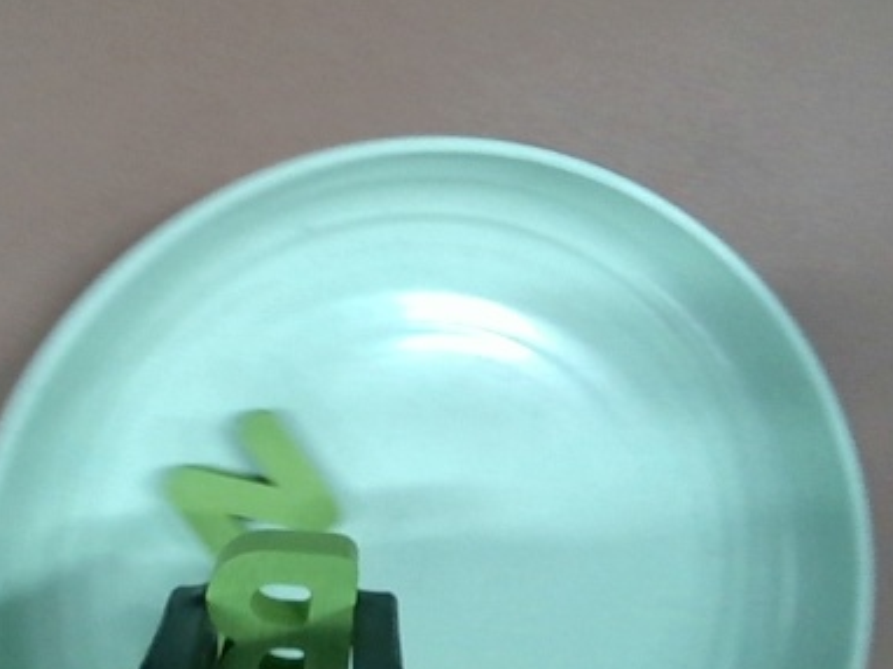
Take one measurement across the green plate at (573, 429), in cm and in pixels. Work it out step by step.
True size ≈ 18.6 cm
Edge pixels: (9, 400), (868, 526)
Size in pixels = √((868 - 9)² + (526 - 400)²) = 868 px
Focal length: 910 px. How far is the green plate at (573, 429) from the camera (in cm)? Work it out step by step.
Depth = focal length · true size / size in pixels = 910 · 18.6 / 868 = 19.5 cm
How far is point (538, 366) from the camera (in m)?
0.212
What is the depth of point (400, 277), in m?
0.204
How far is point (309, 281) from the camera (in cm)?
19.9
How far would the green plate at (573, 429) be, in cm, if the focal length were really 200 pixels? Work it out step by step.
Depth = focal length · true size / size in pixels = 200 · 18.6 / 868 = 4.3 cm
